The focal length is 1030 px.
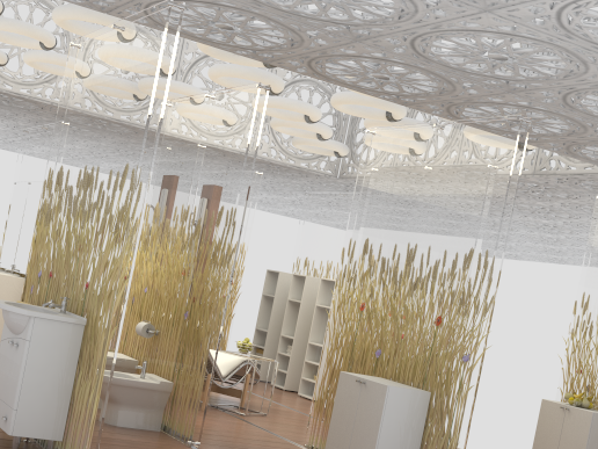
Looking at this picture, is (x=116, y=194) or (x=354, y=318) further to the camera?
(x=354, y=318)

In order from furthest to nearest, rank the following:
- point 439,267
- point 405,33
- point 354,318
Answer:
point 354,318 → point 439,267 → point 405,33

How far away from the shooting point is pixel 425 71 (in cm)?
690

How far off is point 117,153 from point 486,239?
251cm

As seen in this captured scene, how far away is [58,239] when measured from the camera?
6.45 metres

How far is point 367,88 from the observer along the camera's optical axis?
7.76 meters

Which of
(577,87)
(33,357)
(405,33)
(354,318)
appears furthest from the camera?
(354,318)

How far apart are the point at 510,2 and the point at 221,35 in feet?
8.68

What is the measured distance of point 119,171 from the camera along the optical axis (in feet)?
18.7

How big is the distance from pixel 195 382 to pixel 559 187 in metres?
5.10

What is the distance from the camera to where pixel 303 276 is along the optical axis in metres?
13.2

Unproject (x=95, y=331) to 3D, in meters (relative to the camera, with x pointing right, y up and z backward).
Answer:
(-1.11, -0.58, -5.53)

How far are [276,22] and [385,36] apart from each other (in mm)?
669

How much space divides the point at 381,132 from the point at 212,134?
1334 mm

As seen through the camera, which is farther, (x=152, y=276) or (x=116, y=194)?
(x=152, y=276)

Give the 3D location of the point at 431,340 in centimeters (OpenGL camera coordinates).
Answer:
(90, -79, -706)

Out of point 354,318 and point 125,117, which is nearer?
point 125,117

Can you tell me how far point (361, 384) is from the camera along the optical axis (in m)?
7.02

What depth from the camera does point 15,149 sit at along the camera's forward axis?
18.0 m

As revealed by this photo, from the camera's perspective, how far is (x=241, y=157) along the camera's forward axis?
7293mm

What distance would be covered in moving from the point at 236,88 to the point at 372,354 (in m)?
2.19

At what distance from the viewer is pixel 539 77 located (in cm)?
652

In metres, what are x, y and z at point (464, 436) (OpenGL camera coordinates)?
(1.07, -1.37, -6.67)
